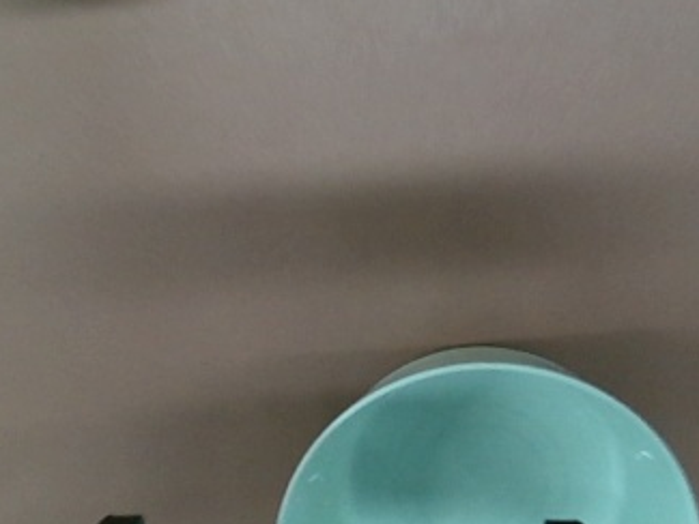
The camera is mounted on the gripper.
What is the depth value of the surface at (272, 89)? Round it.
25 cm.
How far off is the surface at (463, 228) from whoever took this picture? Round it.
25 cm.
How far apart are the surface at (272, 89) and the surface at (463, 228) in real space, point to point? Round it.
7 cm.
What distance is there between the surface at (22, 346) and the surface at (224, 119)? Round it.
10 cm.
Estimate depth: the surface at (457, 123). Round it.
24 cm.
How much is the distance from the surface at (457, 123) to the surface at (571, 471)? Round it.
12 cm.
